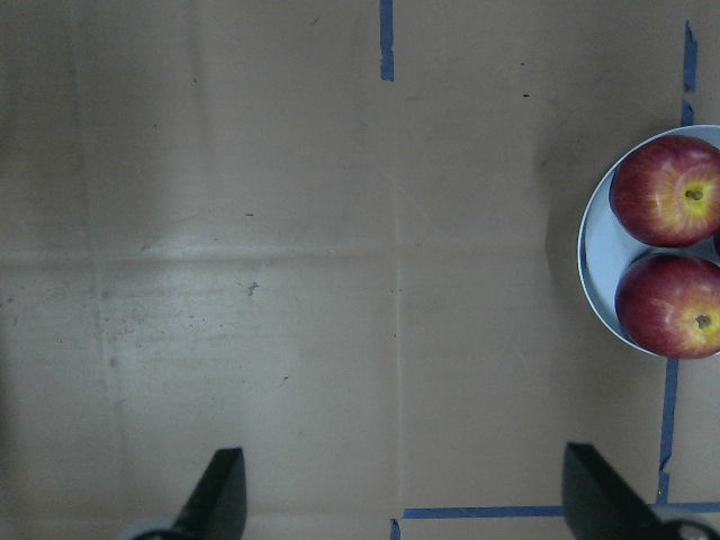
At what distance from the camera does the spot at pixel (281, 350) appear? Answer: 43.9cm, roughly.
So how far away from us is the spot at pixel (587, 312) in this picture? Answer: The camera is 42.8cm from the spot at pixel (587, 312).
Tell me the distance from the viewpoint to the spot at pixel (554, 327). Answer: Close to 43.1cm.
The spot at pixel (537, 295) is how far from the camera? Answer: 42.7cm from the camera.
Camera-to-spot at pixel (113, 24) range? Answer: I'd say 40.0cm.
how far is it the spot at pixel (554, 327) to the spot at pixel (587, 312) Answer: It comes to 3.0cm.
If you stretched a string from the spot at pixel (537, 295) straight to the spot at pixel (54, 367), how long would it be? Answer: They're about 41.1cm apart.
